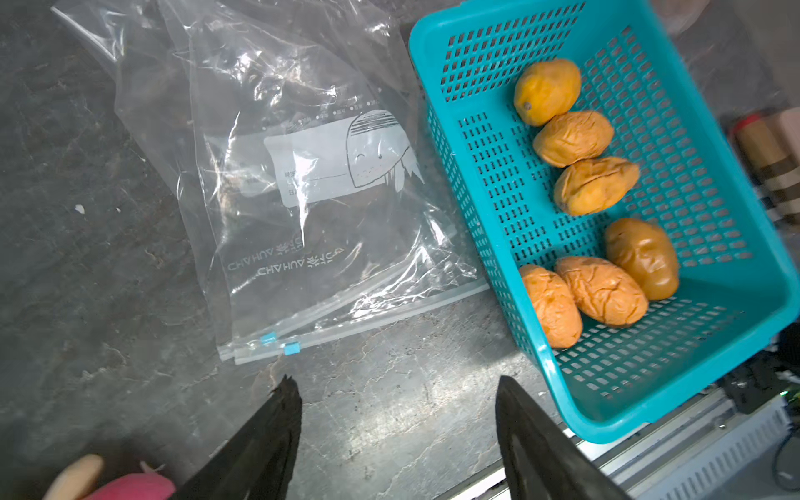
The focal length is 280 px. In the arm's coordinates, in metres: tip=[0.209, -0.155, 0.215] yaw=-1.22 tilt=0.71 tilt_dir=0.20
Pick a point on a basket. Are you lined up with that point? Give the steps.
Basket: pixel (629, 372)
Where the gripper would land, going straight down: (374, 337)
Gap right in the image ≈ 0.214 m
Gap up in the image ≈ -0.024 m
Image right, in the arm's axes = (cos(yaw), sin(yaw)) = (cos(-1.22), sin(-1.22)) = (0.344, -0.939)
Image up, in the arm's axes = (-sin(yaw), cos(yaw)) = (0.939, 0.344)
Move = gap right × image right + gap up × image up = 0.214 × (0.344, -0.939) + (-0.024) × (0.939, 0.344) = (0.051, -0.209) m
Target = tip + move = (0.209, -0.155) + (0.051, -0.209) = (0.260, -0.364) m
Distance to move = √(0.051² + (-0.209)²) = 0.215 m
Lined up (within 0.02 m)? 0.215 ≥ 0.02, so no
